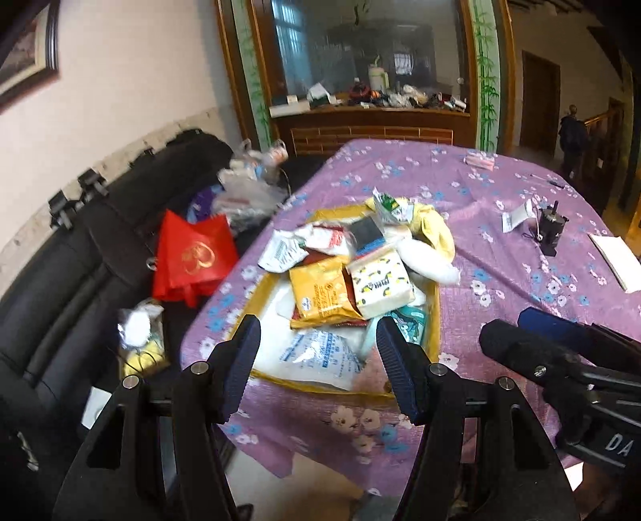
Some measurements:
the surface at (384, 288) distance from lens - 22 centimetres
the surface at (340, 145) vs the surface at (506, 192) closest - The surface at (506, 192)
farther item, the surface at (272, 104) vs the surface at (474, 241) - The surface at (272, 104)
